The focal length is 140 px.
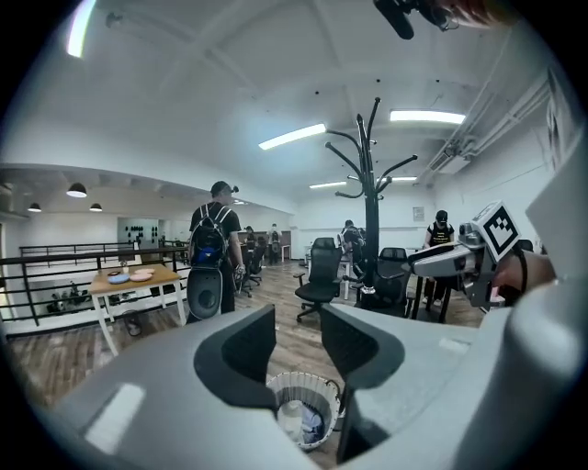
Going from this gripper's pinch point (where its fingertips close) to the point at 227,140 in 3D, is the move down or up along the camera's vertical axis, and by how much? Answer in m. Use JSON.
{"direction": "up", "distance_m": 2.323}

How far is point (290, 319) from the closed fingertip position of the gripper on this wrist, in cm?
196.8

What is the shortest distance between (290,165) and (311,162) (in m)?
0.659

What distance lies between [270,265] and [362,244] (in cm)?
351.3

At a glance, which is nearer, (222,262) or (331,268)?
(222,262)

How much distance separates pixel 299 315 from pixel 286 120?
350.9cm

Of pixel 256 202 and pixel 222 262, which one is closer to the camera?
pixel 222 262

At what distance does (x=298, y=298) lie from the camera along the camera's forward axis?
2400mm

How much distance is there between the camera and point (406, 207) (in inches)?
157.09

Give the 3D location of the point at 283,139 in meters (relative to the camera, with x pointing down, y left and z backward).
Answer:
(-1.611, 0.189, -1.991)

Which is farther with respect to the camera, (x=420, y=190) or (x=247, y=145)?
(x=420, y=190)

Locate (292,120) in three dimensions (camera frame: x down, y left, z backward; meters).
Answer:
(-2.381, 0.048, -2.337)

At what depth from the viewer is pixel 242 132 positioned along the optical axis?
258.2 cm

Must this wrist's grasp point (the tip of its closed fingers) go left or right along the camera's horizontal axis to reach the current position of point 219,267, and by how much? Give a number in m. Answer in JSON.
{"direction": "left", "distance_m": 0.668}

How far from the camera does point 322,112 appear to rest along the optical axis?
209.1 cm

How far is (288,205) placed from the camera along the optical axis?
533.4cm

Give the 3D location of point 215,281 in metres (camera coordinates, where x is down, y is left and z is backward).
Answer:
(0.391, 0.695, -1.082)

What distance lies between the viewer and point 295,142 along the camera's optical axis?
116.21 inches

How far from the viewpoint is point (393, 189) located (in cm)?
412.8

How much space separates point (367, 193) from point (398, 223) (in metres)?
4.953

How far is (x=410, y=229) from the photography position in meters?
3.980

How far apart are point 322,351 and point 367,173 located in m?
1.556

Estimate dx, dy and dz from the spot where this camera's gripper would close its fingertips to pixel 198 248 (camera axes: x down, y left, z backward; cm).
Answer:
(4.8, 84.9, -95.8)

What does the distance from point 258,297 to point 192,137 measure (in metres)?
3.429

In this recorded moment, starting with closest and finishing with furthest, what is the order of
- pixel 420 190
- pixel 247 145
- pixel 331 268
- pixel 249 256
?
pixel 331 268 → pixel 249 256 → pixel 247 145 → pixel 420 190

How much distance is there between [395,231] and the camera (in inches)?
165.54

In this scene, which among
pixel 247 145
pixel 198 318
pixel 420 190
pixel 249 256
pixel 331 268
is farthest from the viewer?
pixel 420 190
